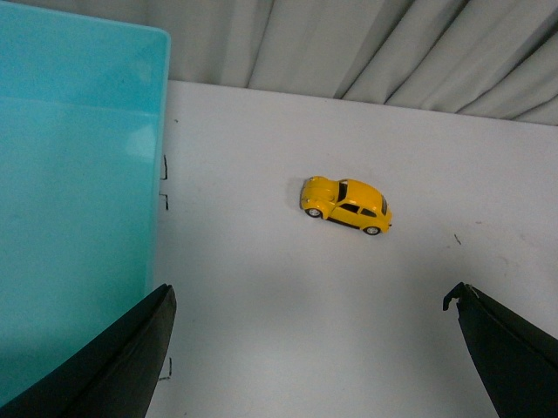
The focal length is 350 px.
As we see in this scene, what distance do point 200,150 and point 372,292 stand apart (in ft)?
0.809

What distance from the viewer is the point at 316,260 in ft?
1.192

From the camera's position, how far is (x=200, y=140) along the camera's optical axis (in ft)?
1.337

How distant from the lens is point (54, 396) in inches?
2.40

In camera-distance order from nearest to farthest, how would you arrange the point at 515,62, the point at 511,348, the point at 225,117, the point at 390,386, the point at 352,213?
1. the point at 511,348
2. the point at 390,386
3. the point at 352,213
4. the point at 225,117
5. the point at 515,62

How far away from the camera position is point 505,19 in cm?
42.8

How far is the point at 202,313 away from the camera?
302mm

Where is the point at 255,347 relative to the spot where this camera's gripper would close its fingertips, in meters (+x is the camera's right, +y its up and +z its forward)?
(-0.029, -0.093, 0.197)

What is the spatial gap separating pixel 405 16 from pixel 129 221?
1.266ft

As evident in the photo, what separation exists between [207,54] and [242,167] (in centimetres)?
15.2

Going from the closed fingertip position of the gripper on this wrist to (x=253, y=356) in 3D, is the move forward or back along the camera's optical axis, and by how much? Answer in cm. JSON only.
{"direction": "forward", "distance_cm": 19.2}

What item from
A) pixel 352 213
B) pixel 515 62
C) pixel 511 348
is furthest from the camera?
pixel 515 62

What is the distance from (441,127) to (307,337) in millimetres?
424

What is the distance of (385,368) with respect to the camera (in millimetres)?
320

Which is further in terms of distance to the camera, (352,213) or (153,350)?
(352,213)

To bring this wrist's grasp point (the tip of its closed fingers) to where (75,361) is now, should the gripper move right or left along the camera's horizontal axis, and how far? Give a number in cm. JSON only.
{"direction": "left", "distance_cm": 5.0}

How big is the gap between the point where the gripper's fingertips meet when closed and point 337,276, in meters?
0.267

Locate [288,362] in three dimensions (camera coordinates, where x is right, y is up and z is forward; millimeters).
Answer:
(8, -128, 299)

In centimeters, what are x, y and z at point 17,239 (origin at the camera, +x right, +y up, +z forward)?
(-21.9, -2.2, 28.8)

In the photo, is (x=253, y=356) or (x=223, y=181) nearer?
(x=253, y=356)

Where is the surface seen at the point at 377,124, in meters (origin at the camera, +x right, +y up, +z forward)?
(0.148, 0.135, 0.520)

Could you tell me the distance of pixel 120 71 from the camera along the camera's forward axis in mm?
347

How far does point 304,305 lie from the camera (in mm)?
333

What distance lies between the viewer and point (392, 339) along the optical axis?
13.29 inches

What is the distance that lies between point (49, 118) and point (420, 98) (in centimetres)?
50.6

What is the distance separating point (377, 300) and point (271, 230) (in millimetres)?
130
